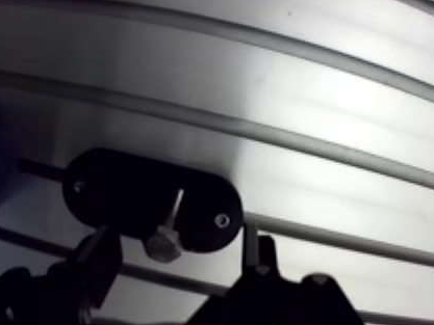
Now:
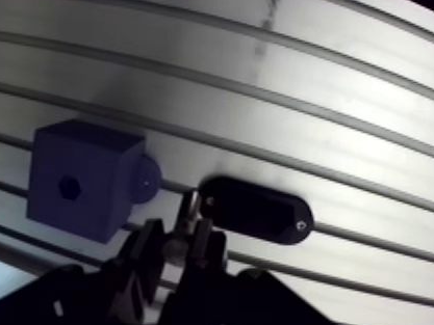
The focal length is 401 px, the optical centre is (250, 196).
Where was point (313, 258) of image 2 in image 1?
hidden
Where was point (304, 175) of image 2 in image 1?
[230, 140]
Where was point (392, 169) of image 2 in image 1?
[372, 124]
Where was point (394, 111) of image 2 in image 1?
[368, 31]
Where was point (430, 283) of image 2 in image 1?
out of view
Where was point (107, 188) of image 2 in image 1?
out of view
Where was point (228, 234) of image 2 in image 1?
[121, 238]
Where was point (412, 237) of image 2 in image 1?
[409, 231]
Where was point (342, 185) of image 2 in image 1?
[291, 152]
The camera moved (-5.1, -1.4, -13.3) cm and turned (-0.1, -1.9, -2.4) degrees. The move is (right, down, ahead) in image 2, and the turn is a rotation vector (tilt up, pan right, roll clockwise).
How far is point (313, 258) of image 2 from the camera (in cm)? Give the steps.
Match in image 1: hidden, so can't triangulate
Depth by eye ≈ 37.1 cm
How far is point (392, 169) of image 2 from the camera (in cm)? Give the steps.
Match in image 1: (372, 124)
Lens distortion: too large to triangulate
Depth by eye ≈ 34.4 cm
